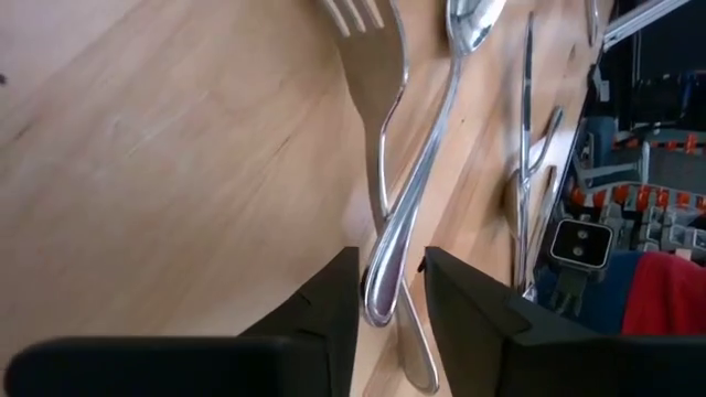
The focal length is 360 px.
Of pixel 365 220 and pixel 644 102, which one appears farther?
pixel 644 102

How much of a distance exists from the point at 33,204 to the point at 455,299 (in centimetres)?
8.2

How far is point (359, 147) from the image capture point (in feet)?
0.405

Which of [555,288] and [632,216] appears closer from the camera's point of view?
[555,288]

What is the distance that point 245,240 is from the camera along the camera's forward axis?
0.095 m

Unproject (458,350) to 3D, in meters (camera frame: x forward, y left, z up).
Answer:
(0.077, -0.022, -0.032)

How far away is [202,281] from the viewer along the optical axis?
0.087m

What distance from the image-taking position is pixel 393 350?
0.157m

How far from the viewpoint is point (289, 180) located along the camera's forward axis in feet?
0.338

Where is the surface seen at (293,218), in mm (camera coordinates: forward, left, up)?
(106, 18, -5)

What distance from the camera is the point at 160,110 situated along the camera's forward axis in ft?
0.247

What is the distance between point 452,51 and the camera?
0.514 ft

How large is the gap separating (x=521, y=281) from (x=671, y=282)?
308 mm

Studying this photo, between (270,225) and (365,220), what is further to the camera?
(365,220)

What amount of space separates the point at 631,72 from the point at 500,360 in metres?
0.680

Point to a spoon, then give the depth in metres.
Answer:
(425, 165), 0.141 metres

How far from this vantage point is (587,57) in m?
0.390

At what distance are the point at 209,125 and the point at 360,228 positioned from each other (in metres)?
0.065
